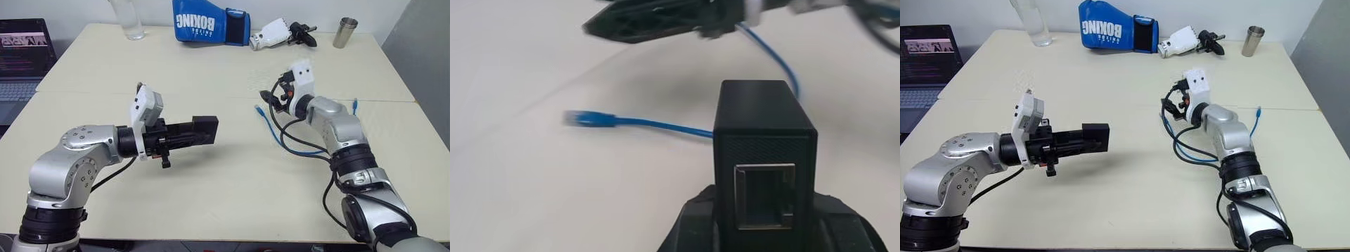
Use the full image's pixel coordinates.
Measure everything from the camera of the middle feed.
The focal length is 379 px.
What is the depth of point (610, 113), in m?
0.311
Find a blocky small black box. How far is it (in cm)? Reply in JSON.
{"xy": [764, 178], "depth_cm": 7.6}
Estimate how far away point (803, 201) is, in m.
0.077
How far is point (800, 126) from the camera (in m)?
0.076
